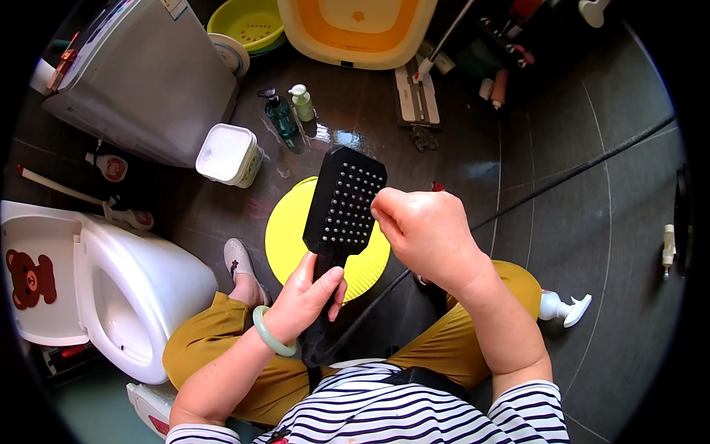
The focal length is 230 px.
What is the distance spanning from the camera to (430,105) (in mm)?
721

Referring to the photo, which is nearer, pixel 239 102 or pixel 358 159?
pixel 358 159

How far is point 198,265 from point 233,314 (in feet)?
1.06

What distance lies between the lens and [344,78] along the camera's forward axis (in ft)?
2.45

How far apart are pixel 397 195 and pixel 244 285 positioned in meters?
0.54

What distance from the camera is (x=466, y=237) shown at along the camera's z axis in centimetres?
19.5

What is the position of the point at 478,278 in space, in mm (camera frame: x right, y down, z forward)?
(124, 54, 182)

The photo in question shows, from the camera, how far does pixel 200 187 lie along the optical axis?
0.70 metres

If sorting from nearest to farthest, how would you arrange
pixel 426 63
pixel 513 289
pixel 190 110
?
pixel 513 289 < pixel 190 110 < pixel 426 63

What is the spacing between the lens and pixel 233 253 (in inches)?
25.94

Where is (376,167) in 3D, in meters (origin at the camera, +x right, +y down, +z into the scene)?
(0.036, -0.063, 0.263)

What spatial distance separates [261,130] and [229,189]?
245mm

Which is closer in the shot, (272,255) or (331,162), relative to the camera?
(331,162)

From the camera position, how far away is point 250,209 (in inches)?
28.10

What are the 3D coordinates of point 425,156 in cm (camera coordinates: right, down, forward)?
(27.8, -22.1, 73.2)

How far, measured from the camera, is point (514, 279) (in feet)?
0.88

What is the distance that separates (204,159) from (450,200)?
67.7 cm

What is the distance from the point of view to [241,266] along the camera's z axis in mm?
636

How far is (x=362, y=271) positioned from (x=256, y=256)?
421mm

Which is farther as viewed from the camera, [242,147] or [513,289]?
[242,147]

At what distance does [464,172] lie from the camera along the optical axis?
753 mm

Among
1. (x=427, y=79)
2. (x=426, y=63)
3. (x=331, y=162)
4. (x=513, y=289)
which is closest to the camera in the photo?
(x=331, y=162)

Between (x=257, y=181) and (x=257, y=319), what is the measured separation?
1.897 ft
